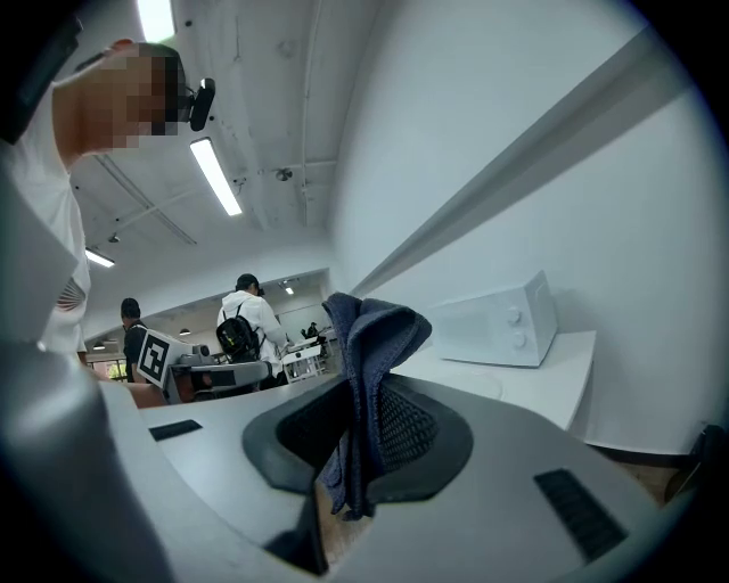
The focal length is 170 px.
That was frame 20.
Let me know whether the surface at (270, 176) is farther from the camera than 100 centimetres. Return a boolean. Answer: true
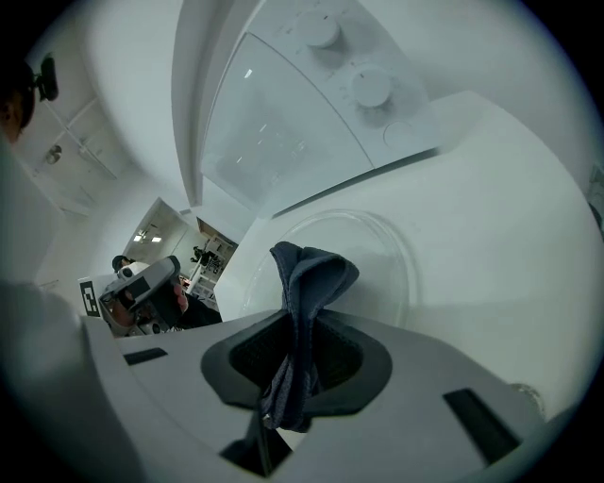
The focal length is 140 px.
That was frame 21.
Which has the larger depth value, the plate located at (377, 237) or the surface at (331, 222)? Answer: the surface at (331, 222)
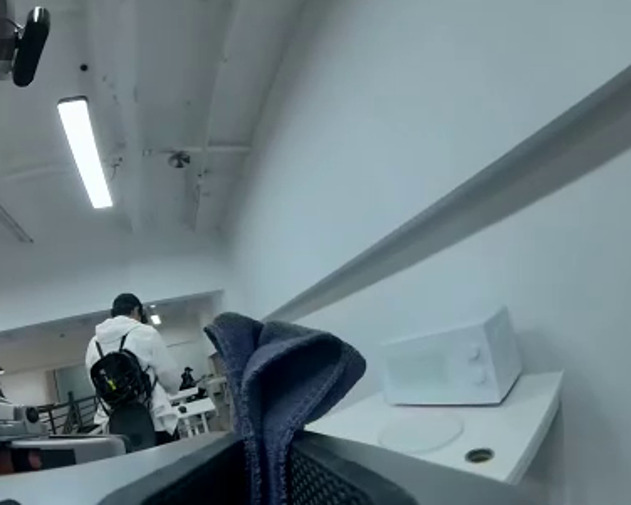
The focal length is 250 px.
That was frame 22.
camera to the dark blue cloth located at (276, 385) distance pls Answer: about 9.5 centimetres
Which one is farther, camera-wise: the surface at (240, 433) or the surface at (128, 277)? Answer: the surface at (128, 277)
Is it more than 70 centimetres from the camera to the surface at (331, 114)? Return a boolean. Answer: true
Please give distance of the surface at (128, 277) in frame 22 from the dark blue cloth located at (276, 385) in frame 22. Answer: about 386.6 centimetres
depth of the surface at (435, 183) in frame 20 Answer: about 81.9 centimetres
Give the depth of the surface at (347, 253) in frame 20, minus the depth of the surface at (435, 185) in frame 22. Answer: 171.6 centimetres
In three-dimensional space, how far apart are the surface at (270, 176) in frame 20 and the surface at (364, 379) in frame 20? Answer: about 303.9 centimetres
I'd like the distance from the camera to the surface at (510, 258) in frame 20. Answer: about 70.1 centimetres
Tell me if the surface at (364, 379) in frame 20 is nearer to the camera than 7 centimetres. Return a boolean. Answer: false
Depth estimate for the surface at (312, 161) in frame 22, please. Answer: about 174.8 centimetres
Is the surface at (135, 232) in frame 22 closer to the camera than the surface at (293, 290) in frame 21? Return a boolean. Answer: false
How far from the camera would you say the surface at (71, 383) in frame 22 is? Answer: about 288.2 centimetres
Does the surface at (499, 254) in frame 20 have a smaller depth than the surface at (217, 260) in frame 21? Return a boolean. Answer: true
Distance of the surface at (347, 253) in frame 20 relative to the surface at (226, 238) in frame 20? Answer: about 273.2 centimetres
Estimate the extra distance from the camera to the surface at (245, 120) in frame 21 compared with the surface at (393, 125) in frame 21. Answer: about 5.6 centimetres
